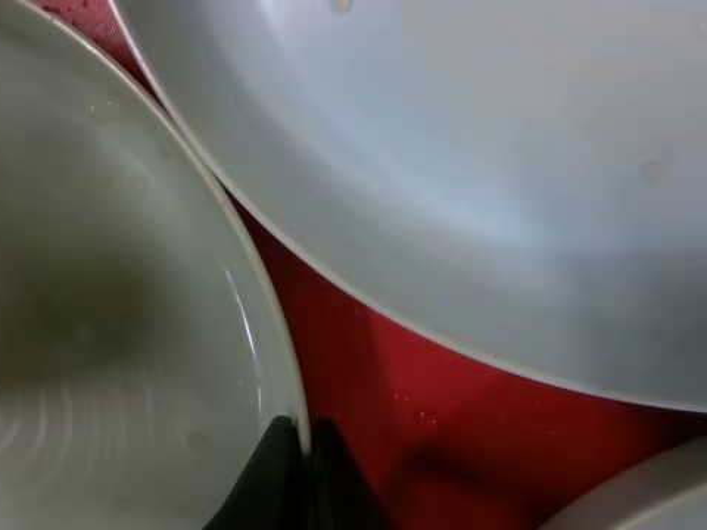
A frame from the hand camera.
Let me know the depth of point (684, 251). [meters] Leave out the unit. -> 0.087
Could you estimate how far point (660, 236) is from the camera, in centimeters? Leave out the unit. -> 8.7
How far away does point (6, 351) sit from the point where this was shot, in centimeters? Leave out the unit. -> 10.4
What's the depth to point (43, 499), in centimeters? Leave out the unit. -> 11.0
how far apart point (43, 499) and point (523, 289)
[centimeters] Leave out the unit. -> 12.1
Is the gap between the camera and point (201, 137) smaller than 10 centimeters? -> Yes
